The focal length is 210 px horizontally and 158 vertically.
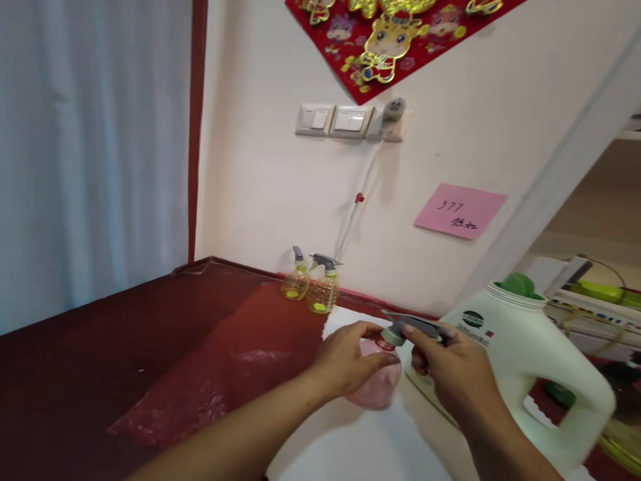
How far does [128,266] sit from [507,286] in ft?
2.373

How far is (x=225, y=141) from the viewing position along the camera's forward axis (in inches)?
22.32

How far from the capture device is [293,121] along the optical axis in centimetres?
51.5

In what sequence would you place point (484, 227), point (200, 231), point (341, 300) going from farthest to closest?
point (200, 231) > point (341, 300) > point (484, 227)

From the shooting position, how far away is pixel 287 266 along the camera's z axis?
0.668 metres

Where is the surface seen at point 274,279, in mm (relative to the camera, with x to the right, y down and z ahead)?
(-150, 167, 658)

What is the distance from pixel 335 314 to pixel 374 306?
0.464 ft

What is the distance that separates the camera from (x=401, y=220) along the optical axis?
22.02 inches

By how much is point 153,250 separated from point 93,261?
0.119 meters

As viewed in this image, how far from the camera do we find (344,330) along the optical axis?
1.000 ft

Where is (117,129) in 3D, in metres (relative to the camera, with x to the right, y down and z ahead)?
(-0.361, -0.261, 0.333)

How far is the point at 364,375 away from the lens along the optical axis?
25.8cm

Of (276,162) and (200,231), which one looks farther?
(200,231)

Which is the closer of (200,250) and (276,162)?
(276,162)

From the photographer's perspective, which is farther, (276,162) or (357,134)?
(276,162)

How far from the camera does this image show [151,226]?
462mm

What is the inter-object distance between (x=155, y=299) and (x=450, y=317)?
601mm

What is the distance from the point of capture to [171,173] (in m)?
0.458

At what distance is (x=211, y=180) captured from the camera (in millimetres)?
612

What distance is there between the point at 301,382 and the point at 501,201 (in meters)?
0.603

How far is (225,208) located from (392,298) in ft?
2.019

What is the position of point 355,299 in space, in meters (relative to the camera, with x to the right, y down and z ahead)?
(0.099, 0.227, 0.635)

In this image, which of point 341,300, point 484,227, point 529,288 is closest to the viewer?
point 529,288
